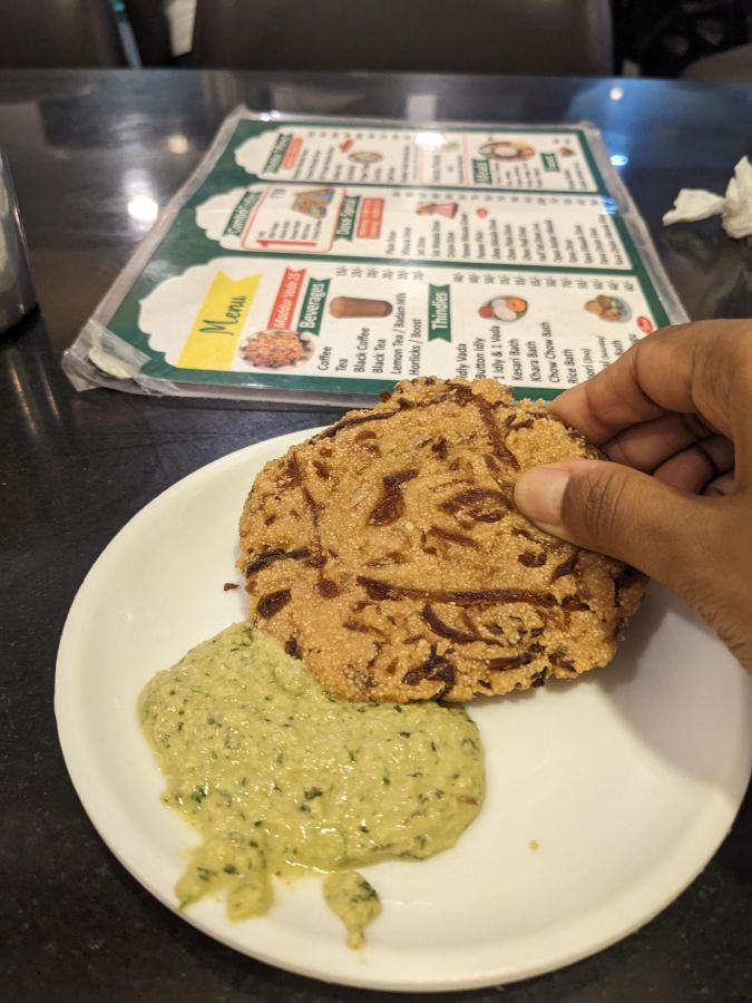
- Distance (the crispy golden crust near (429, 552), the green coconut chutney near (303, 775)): 7 cm.
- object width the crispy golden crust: 10 cm.
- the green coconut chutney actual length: 8 cm.
